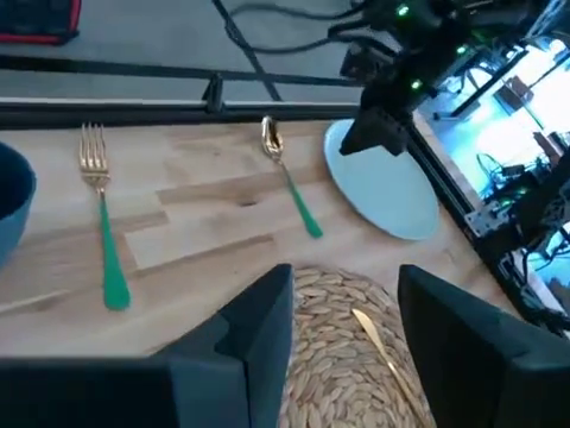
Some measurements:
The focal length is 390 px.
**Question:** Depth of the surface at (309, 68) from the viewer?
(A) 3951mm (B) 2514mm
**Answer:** B

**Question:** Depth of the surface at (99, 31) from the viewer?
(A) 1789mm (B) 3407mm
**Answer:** A

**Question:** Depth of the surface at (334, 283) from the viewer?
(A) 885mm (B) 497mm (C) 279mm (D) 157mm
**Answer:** B

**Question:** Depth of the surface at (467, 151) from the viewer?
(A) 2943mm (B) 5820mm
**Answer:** A

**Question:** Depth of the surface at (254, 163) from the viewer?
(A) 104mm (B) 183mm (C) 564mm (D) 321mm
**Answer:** C

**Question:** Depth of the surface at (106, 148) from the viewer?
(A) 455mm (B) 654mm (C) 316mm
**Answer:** A

